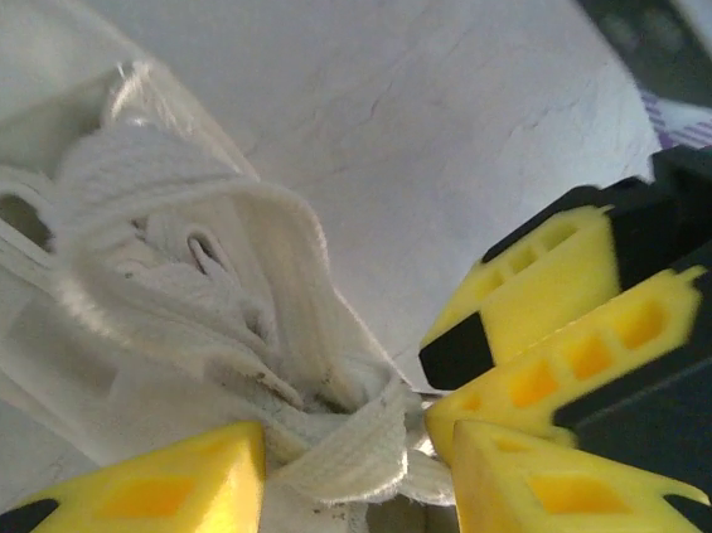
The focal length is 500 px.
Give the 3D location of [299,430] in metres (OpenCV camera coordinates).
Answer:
(-0.011, 0.033, 0.099)

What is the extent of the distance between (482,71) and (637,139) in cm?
21.6

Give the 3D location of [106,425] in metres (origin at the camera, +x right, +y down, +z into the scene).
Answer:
(-0.058, 0.037, 0.115)

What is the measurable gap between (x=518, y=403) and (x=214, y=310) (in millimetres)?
68

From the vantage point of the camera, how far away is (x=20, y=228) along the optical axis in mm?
111

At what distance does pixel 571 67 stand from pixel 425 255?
9.07 inches

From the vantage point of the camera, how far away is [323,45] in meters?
0.23

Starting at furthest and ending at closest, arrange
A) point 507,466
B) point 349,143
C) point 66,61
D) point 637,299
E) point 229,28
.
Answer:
point 349,143, point 229,28, point 66,61, point 637,299, point 507,466

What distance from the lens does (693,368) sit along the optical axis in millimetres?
78

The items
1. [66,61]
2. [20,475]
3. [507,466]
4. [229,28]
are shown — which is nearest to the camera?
[507,466]

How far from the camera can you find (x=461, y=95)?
29.0cm

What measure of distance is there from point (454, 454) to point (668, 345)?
0.137 feet

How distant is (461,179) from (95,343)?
0.22 m

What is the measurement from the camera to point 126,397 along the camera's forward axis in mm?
116

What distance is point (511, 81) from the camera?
1.062ft

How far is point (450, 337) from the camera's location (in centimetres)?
13.9

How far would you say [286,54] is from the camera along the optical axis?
0.22 m

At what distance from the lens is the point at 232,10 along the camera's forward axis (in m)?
0.20

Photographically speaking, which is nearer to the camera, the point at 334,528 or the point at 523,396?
the point at 523,396

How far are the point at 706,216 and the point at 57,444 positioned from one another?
0.625 feet

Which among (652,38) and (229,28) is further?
(229,28)

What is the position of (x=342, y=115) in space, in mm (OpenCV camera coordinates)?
(-7, -72, 233)

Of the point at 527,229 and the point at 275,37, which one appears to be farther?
the point at 275,37
